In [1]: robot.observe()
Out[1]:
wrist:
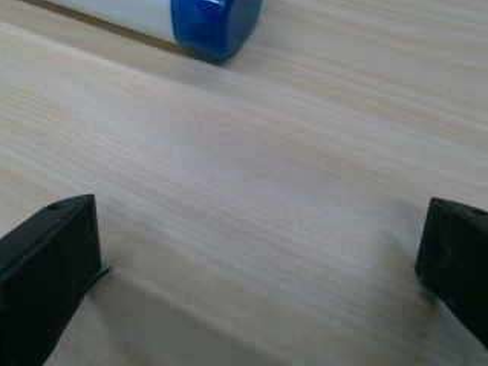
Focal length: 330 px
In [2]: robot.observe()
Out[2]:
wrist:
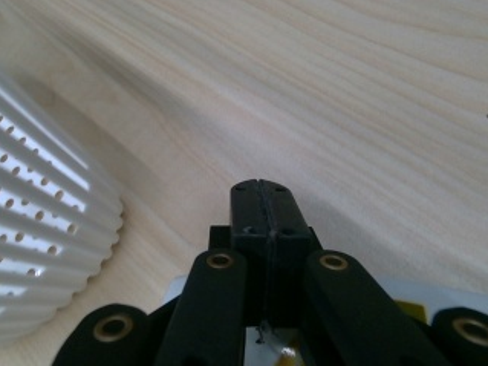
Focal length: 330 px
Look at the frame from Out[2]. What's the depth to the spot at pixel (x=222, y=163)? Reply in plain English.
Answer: 14.2 centimetres, roughly.
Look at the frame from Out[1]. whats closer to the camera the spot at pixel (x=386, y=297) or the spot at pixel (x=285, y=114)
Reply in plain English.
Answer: The spot at pixel (x=386, y=297) is closer.
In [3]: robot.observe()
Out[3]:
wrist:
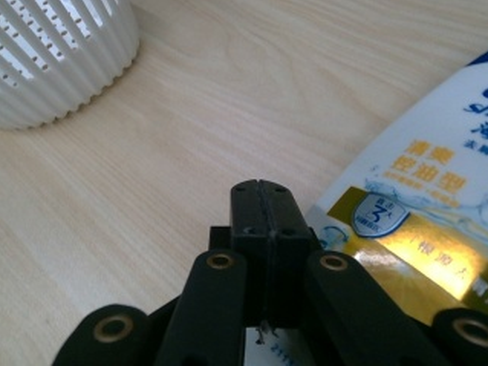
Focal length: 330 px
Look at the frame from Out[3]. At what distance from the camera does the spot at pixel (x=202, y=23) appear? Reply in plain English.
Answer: Approximately 18.6 centimetres.
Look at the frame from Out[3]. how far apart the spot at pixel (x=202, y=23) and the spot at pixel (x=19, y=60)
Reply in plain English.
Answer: Around 9.7 centimetres, point to point.
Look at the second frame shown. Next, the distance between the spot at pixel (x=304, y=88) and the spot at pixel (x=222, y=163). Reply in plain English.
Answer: 5.0 centimetres
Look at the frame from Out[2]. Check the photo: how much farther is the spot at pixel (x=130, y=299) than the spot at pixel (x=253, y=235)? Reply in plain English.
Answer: That's about 4.7 centimetres.
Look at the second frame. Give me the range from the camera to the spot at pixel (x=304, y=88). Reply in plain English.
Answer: 15.1 centimetres from the camera.
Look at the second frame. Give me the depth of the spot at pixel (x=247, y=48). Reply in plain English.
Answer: I'd estimate 16.5 centimetres.
